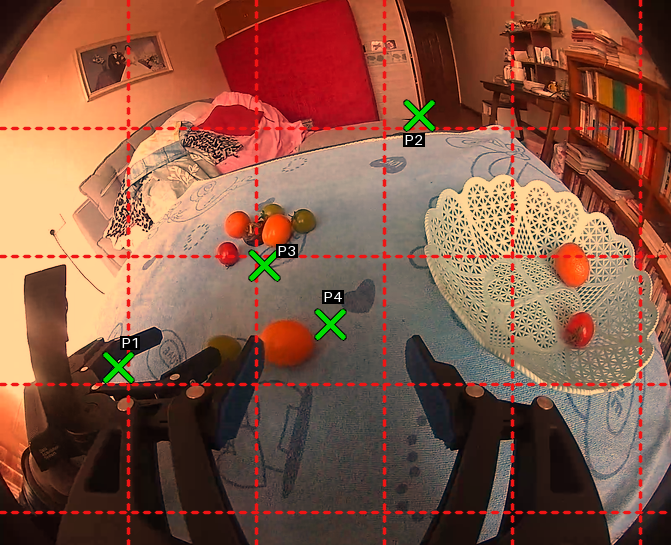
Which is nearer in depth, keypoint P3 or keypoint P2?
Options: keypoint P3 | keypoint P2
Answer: keypoint P3
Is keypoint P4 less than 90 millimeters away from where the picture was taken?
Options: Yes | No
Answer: No
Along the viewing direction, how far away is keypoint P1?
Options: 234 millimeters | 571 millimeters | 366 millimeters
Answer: 234 millimeters
